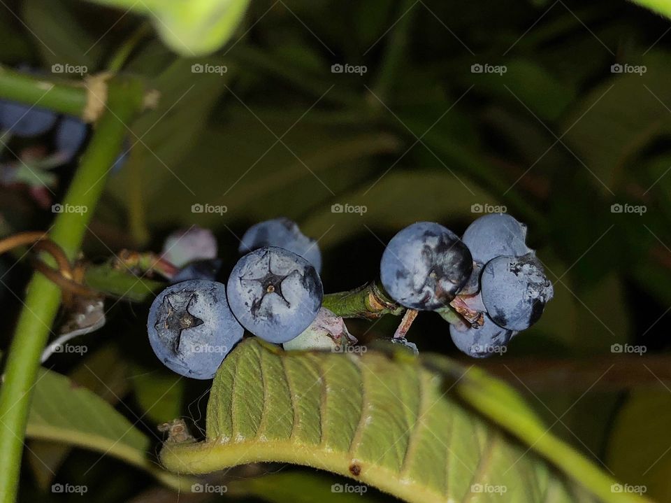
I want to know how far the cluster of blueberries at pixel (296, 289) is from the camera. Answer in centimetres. 14.5 cm
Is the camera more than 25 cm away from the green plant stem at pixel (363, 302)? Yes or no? no
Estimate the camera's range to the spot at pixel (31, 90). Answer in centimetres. 18.4 cm
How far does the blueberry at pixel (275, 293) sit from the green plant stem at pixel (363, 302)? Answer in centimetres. 1.4 cm
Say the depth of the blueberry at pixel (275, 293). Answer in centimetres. 14.5 cm
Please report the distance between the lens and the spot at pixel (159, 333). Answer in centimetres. 15.6 cm
